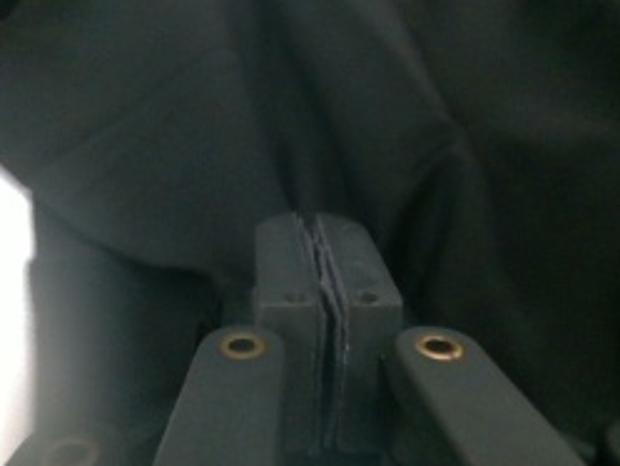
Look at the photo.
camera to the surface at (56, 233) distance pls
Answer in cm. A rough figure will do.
approximately 10 centimetres

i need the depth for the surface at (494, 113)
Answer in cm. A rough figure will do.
approximately 13 centimetres

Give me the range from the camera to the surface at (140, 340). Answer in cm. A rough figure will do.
approximately 9 centimetres

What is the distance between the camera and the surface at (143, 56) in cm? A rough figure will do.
approximately 13 centimetres

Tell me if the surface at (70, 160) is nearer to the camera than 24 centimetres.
yes

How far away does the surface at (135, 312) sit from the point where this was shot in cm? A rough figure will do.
approximately 10 centimetres

